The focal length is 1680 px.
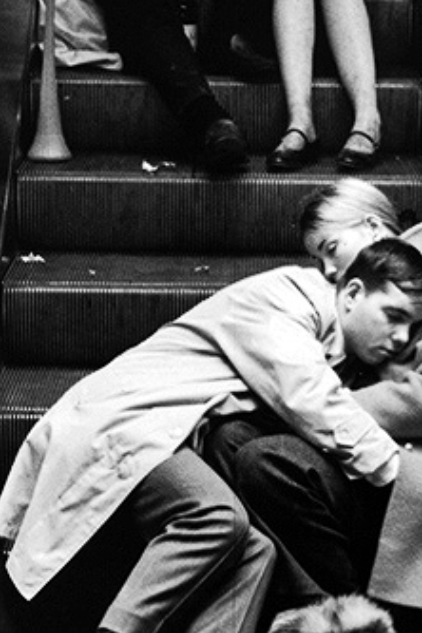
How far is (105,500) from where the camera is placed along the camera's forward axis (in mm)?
3254

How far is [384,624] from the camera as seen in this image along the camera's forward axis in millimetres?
3142

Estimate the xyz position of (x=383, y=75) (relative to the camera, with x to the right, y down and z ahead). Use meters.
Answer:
(0.49, -0.68, 4.72)

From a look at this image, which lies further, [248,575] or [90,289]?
[90,289]

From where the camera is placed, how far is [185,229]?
427 cm

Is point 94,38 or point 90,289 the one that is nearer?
point 90,289

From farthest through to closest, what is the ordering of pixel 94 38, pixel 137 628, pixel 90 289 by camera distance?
pixel 94 38, pixel 90 289, pixel 137 628

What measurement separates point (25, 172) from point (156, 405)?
116 centimetres

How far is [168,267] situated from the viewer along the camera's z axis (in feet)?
13.6

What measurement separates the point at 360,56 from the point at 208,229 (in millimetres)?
675

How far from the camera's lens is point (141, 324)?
3968 millimetres

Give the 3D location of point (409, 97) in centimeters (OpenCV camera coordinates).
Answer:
(54, -59, 454)

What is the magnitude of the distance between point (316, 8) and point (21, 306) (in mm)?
1446

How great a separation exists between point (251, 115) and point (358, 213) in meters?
1.13

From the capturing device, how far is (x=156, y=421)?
10.8ft

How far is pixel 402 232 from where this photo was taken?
367cm

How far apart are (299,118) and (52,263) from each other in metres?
0.78

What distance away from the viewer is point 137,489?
3263 mm

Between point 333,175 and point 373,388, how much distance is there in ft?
3.59

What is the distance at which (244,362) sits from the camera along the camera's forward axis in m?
3.36

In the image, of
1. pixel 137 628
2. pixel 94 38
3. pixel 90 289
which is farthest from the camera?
pixel 94 38

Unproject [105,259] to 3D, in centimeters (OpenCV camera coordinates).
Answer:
(-26, -14, 420)

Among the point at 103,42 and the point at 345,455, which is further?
the point at 103,42
